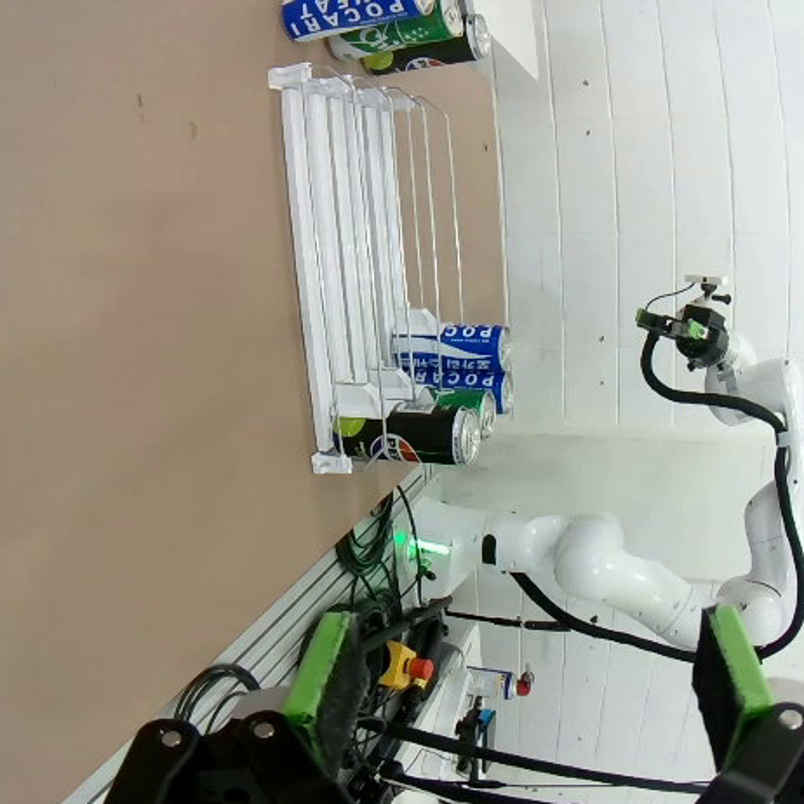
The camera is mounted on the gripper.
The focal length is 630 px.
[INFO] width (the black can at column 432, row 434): 5.1 centimeters
